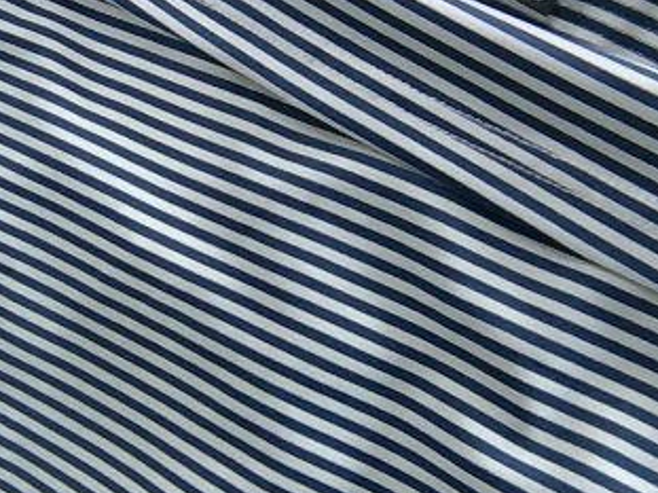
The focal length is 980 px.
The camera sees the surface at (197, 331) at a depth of 27.4 cm.
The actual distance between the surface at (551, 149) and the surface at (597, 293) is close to 3.8 cm.
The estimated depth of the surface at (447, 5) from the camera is 25.8 cm.
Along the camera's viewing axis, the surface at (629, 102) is 24.4 cm out.
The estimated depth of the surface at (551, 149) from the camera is 25.1 cm.
